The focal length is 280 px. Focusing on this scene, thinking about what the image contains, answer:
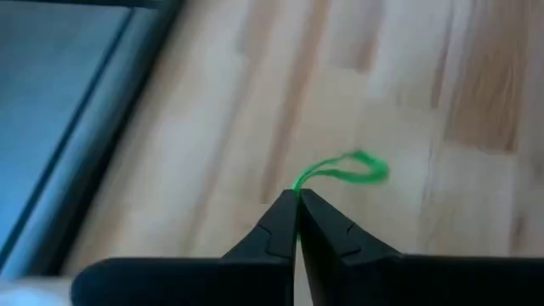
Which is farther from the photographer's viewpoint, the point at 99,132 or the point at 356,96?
the point at 99,132

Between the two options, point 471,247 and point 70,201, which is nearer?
point 471,247

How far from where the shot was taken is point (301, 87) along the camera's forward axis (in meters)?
0.208

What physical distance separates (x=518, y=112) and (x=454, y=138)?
0.039 m

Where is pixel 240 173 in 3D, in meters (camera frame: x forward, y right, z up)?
(0.198, -0.024, -0.013)

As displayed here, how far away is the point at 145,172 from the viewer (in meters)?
0.219

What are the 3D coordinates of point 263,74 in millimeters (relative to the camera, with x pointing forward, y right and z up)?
(220, -8, 65)

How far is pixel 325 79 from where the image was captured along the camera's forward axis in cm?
20.5

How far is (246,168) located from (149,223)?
84 millimetres

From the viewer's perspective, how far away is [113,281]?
0.035 meters

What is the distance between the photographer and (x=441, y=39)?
191 millimetres

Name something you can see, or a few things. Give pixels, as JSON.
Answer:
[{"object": "green rubber band", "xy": [348, 168]}]

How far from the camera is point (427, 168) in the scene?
0.167m

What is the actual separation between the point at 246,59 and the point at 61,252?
20.6 cm

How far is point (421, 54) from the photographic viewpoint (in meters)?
0.191

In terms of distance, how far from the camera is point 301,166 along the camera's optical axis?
0.188 meters

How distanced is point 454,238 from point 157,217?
194 millimetres

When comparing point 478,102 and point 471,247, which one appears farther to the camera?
point 478,102
